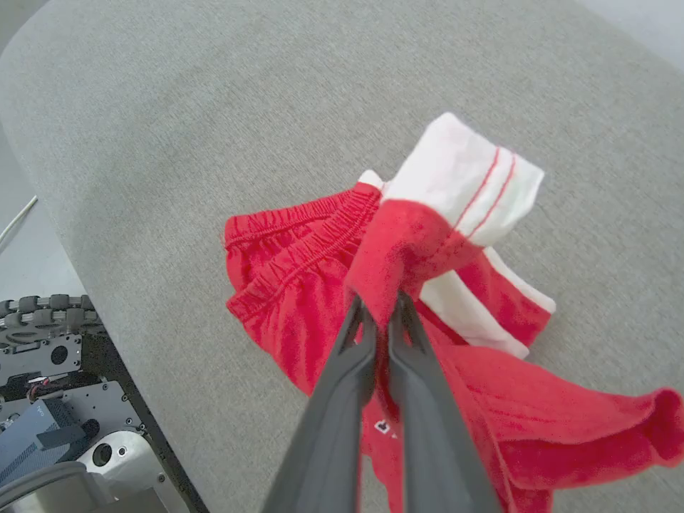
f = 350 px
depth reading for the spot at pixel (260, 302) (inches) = 8.9
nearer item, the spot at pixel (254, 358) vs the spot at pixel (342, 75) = spot at pixel (254, 358)
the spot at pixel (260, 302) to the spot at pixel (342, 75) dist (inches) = 7.7
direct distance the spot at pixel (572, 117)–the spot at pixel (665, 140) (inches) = 2.7
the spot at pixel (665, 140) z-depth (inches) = 9.0
